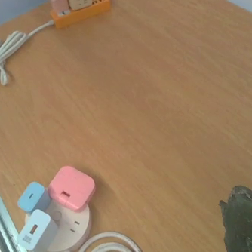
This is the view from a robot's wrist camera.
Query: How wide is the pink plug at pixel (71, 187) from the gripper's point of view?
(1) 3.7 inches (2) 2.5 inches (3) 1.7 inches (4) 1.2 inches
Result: 2
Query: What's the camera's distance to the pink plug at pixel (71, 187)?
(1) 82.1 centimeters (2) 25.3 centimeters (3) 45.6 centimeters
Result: 3
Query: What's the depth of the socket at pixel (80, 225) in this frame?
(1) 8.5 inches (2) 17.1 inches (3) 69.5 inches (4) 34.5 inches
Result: 2
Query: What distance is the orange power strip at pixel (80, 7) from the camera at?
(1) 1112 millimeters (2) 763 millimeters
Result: 2
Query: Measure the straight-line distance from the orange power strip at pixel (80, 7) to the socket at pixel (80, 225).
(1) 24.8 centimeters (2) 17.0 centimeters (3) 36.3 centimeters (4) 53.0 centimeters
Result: 4
